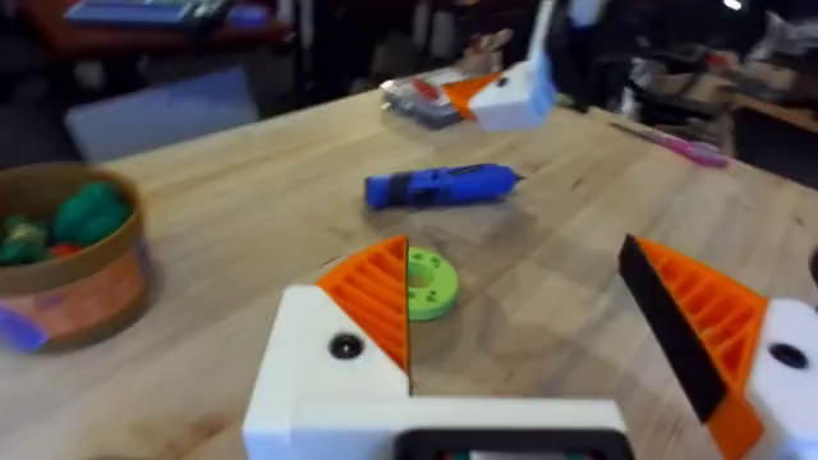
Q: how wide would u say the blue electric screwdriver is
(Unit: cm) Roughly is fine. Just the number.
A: 4
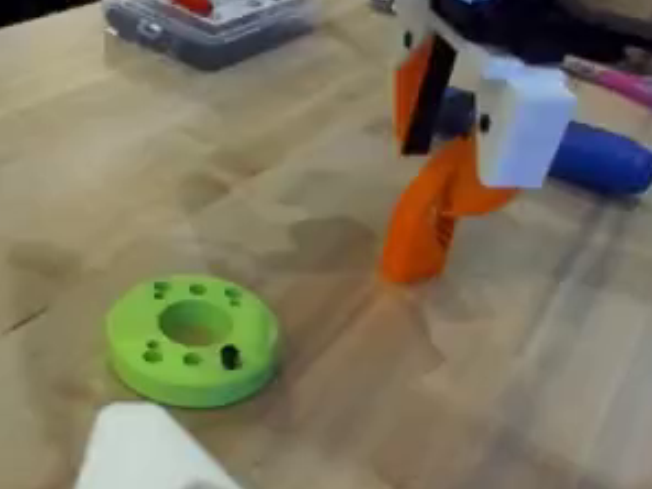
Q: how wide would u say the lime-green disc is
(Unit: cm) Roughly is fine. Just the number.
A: 8
